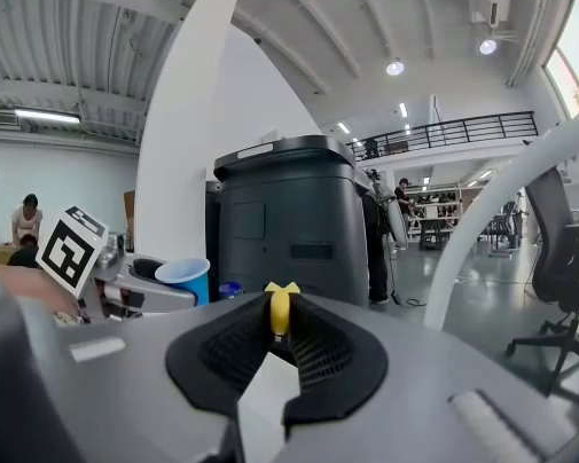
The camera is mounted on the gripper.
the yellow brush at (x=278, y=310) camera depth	10 centimetres
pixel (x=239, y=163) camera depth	51 centimetres
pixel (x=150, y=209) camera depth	45 centimetres
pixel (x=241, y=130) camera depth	166 centimetres
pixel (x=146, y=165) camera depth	42 centimetres
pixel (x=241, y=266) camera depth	58 centimetres
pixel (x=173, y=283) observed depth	18 centimetres
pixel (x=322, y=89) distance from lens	450 centimetres
